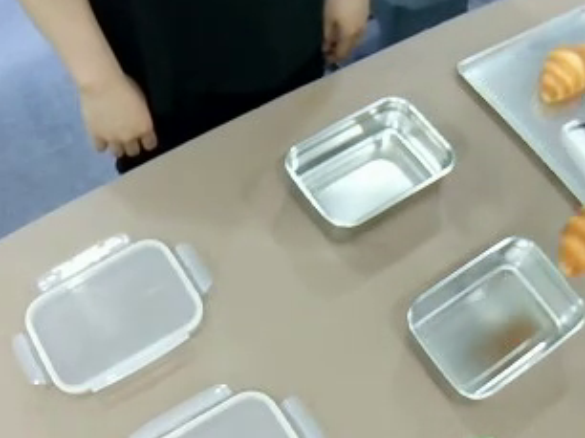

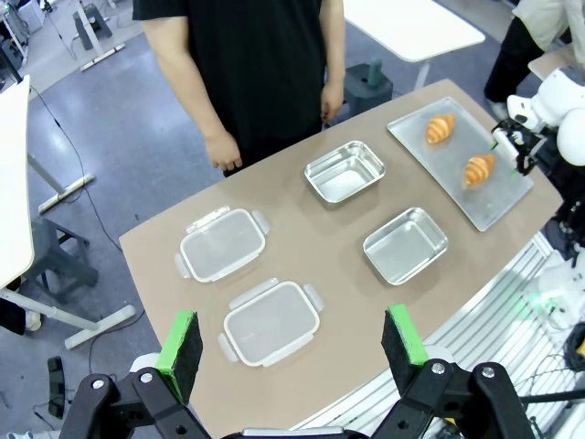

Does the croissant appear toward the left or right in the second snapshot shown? right
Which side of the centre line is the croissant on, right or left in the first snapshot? right
